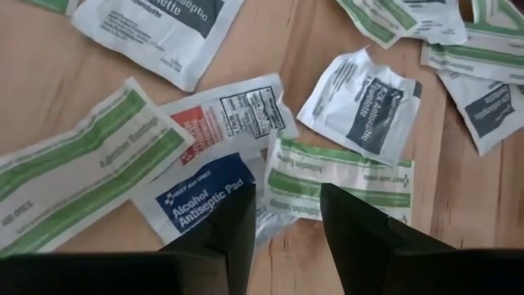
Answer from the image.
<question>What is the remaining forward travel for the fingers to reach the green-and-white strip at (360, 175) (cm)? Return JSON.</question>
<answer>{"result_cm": 2}</answer>
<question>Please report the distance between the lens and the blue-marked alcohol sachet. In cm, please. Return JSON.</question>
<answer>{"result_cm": 10}</answer>
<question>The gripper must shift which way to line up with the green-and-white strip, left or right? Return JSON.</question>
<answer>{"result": "right"}</answer>
